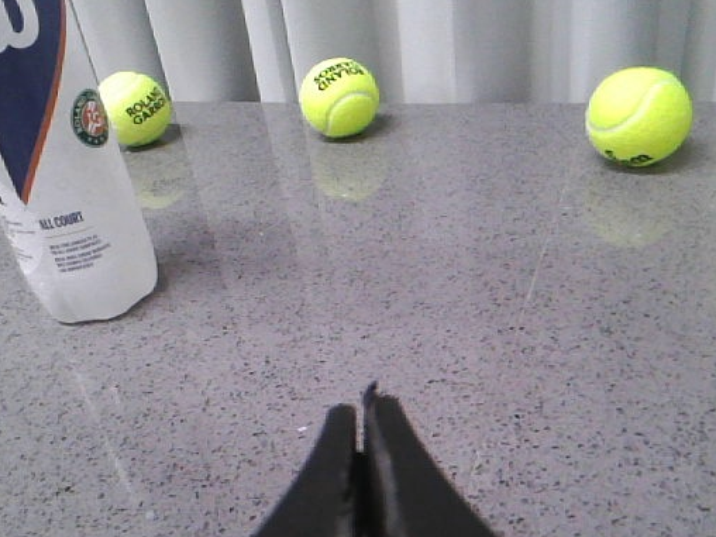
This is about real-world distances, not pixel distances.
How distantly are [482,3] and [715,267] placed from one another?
1.105 feet

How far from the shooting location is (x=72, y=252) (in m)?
0.376

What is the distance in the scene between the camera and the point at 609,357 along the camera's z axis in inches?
13.10

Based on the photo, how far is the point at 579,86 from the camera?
62.9 centimetres

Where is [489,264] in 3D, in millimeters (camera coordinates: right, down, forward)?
(79, -3, 414)

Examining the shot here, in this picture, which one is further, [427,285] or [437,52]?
[437,52]

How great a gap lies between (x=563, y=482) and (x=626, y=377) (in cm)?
7.1

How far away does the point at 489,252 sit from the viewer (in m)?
0.425

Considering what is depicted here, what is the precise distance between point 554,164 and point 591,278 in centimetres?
15.5

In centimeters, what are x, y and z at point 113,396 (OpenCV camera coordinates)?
(-12.3, 6.5, 35.1)

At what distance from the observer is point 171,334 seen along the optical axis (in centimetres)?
39.0

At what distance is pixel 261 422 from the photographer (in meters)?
0.323

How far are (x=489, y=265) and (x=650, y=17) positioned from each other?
31.8 cm

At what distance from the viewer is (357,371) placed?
34.5 centimetres

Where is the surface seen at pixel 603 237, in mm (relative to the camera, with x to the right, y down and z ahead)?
(149, -19, 424)

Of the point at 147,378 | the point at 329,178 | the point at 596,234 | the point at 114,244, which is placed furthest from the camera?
the point at 329,178

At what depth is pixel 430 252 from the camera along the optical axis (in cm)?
43.3

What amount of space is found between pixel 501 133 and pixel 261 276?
0.860 feet

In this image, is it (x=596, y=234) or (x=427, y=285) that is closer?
(x=427, y=285)

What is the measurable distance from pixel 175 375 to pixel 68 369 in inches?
2.45

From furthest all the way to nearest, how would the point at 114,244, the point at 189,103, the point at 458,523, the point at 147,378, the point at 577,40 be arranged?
the point at 189,103, the point at 577,40, the point at 114,244, the point at 147,378, the point at 458,523

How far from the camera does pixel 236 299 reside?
413 millimetres

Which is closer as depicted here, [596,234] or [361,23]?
[596,234]
